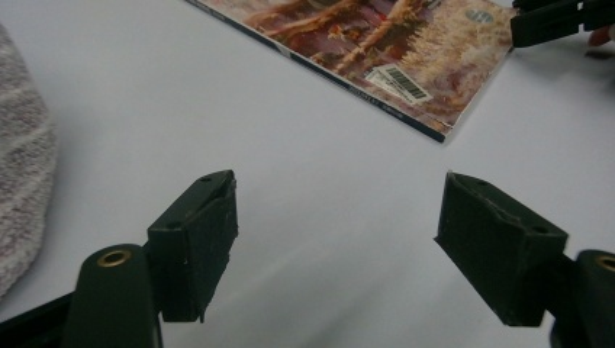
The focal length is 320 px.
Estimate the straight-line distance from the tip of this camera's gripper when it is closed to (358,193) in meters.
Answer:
0.044

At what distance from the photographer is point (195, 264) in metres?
0.069

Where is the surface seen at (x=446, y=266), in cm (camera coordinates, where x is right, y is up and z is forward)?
(6.0, -4.0, 13.6)

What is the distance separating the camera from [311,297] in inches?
4.80

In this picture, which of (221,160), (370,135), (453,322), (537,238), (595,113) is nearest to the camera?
(537,238)

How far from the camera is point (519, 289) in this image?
2.65 inches

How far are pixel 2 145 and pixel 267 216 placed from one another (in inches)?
3.78

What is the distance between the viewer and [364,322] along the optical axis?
11.9 cm

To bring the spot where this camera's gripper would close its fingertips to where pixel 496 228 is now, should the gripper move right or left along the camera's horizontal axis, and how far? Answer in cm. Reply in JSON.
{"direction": "right", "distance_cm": 3.4}

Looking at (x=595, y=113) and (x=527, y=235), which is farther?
(x=595, y=113)

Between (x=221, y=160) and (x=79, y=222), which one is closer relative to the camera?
(x=79, y=222)

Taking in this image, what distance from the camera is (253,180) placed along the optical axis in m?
0.153

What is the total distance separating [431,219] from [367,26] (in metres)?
0.169

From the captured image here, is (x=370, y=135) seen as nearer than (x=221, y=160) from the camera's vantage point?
No

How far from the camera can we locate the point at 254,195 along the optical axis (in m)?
0.148

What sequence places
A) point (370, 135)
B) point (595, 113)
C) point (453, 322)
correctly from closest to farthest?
point (453, 322) → point (370, 135) → point (595, 113)

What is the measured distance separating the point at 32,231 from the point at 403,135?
0.581ft

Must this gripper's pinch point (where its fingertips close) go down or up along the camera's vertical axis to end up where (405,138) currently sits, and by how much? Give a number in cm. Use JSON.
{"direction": "up", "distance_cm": 2.8}

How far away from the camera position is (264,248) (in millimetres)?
132

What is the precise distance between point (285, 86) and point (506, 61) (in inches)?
7.25

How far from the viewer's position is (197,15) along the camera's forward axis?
0.241 m

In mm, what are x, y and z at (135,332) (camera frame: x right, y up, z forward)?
(-26, -24, 47)

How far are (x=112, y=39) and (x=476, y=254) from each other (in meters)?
0.244

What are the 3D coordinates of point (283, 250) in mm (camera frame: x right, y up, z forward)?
(-10, -32, 133)

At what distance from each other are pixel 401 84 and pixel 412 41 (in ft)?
0.194

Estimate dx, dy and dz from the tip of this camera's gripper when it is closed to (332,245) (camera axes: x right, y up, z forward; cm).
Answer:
(0.1, -2.3, 2.3)

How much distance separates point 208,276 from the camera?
0.076m
